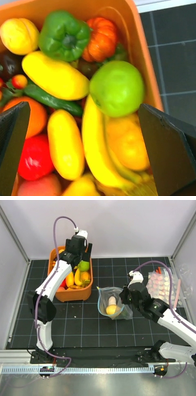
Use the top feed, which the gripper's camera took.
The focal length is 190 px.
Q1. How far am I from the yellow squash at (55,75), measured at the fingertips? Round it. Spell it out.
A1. fifteen centimetres

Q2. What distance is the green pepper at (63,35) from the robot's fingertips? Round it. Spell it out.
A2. fifteen centimetres

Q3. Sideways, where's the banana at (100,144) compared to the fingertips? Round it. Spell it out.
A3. two centimetres right

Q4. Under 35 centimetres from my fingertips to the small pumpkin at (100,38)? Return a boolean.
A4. true

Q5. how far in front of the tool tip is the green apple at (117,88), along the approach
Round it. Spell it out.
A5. seven centimetres

